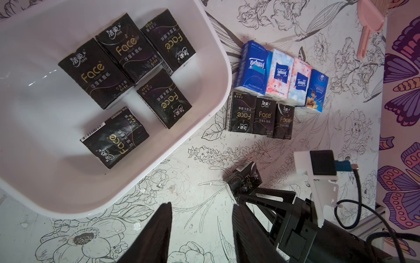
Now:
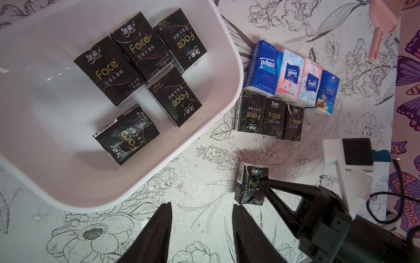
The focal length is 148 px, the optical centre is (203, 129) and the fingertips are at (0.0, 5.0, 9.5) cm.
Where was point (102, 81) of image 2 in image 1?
[88, 84]
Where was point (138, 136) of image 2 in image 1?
[127, 139]
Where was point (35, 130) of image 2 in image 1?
[19, 136]
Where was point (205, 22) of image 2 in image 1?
[192, 23]
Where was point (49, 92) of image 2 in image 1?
[34, 97]
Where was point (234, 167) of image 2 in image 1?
[226, 167]
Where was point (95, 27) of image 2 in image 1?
[79, 29]
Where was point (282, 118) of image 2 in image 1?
[273, 117]
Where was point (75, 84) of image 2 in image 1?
[60, 88]
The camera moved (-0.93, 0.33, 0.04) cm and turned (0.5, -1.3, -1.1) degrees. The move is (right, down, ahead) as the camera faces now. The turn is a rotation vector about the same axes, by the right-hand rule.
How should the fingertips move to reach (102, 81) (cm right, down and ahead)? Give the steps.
Match in image 1: (88, 84)
Lens distortion: small
Corrected for the turn = (88, 84) rotated by (-0.5, 1.3, 1.1) degrees = (94, 84)
Disparity in x = 94 − 102 = -8 px, too small to triangulate
Depth ≈ 17.2 cm
Right of the camera ≈ -11.7 cm
Down from the camera ≈ -5.2 cm
Offset = (right, down, depth) − fingertips = (-11.7, -5.2, 17.2) − (0.0, 5.0, 9.5) = (-11.7, -10.2, 7.7) cm
Between the fingers? no
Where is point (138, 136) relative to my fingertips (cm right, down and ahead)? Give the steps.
Match in image 1: (127, 139)
Lens distortion: small
Corrected for the turn = (127, 139) rotated by (-0.5, 1.3, 1.1) degrees = (131, 139)
Disparity in x = 131 − 138 = -7 px, too small to triangulate
Depth ≈ 18.8 cm
Right of the camera = (x − centre x) × depth ÷ focal length = (138 − 203) × 18.8 ÷ 148 = -8.3 cm
Down from the camera = (y − centre y) × depth ÷ focal length = (136 − 129) × 18.8 ÷ 148 = 0.9 cm
Offset = (right, down, depth) − fingertips = (-8.3, 0.9, 18.8) − (0.0, 5.0, 9.5) = (-8.3, -4.1, 9.3) cm
Between the fingers? no
